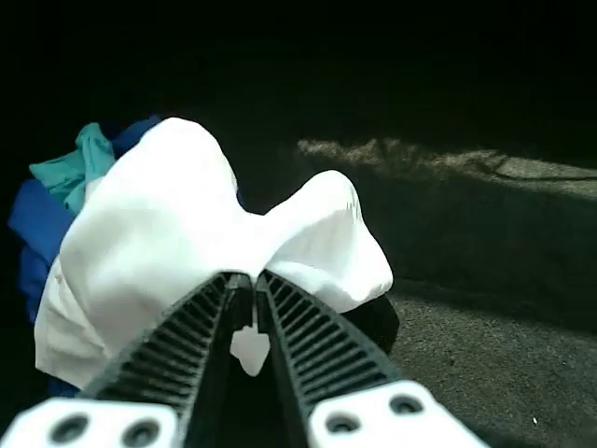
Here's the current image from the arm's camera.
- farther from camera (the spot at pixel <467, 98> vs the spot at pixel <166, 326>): spot at pixel <467, 98>
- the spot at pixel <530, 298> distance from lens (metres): 0.324
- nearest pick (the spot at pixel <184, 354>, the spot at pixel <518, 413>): spot at pixel <184, 354>
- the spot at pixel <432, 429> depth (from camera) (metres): 0.071
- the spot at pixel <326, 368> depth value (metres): 0.090
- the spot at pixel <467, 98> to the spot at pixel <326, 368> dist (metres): 0.326
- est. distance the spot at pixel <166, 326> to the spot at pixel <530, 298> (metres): 0.308
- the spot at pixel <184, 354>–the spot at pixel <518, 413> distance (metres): 0.307
